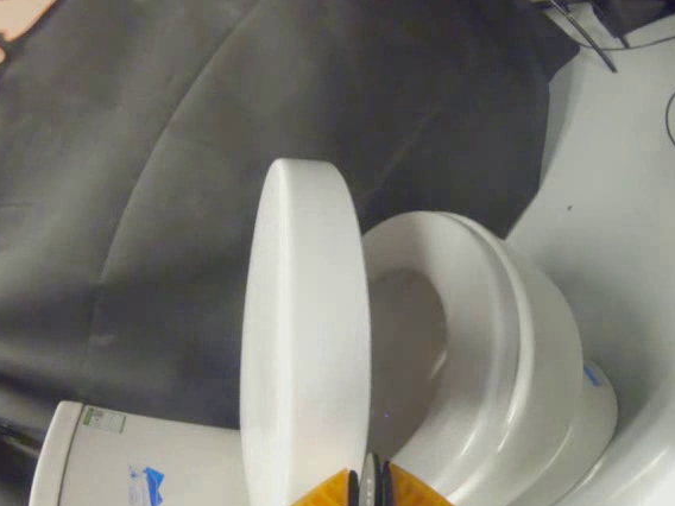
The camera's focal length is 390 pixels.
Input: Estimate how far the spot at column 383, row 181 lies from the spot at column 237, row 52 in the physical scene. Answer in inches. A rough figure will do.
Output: It's about 8 in.
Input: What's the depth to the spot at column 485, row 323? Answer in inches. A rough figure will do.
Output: 5 in or so.
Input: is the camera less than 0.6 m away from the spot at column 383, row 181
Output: Yes.
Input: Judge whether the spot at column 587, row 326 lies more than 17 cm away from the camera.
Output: Yes.
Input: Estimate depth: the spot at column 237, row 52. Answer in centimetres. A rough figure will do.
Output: The depth is 31 cm.
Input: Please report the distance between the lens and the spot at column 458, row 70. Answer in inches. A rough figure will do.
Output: Estimated at 15 in.
